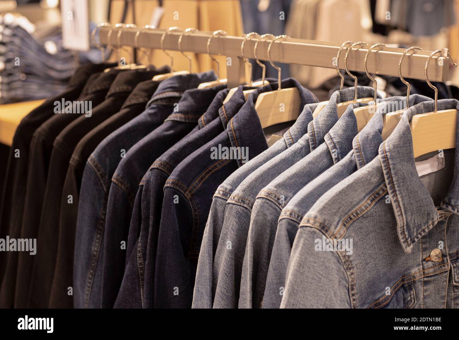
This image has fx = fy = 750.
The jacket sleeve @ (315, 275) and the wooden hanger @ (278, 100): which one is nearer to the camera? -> jacket sleeve
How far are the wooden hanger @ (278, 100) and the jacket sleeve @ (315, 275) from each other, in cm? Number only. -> 43
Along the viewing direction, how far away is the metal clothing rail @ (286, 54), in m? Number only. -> 1.44
